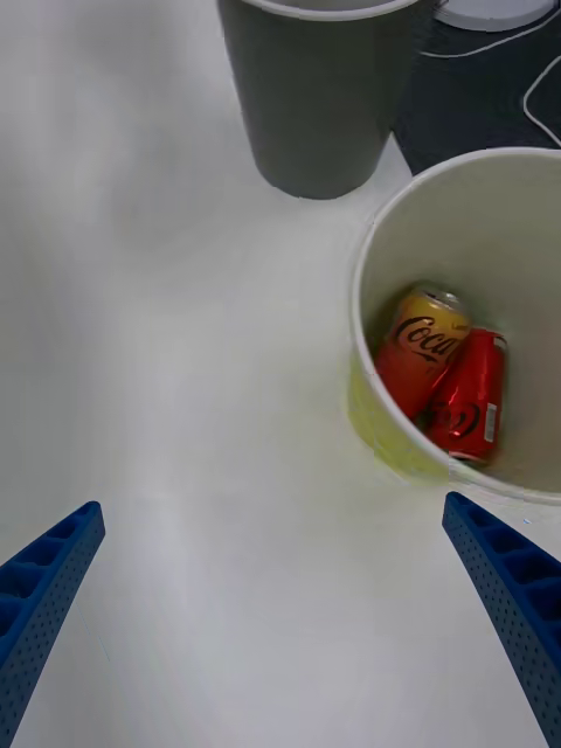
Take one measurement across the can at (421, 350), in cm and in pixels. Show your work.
Physical size ≈ 5.2 cm
Edges: (389, 332), (445, 365)
Size in pixels = sqrt((445 - 389)^2 + (365 - 332)^2) = 65 px
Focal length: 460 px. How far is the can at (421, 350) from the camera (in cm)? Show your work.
Depth = focal length * physical size / size in pixels = 460 * 5.2 / 65 = 36.8 cm
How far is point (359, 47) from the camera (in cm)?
33.5
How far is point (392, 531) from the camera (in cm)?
43.8
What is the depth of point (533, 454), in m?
0.362
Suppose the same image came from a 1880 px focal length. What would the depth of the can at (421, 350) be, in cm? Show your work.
Depth = focal length * physical size / size in pixels = 1880 * 5.2 / 65 = 150.4 cm
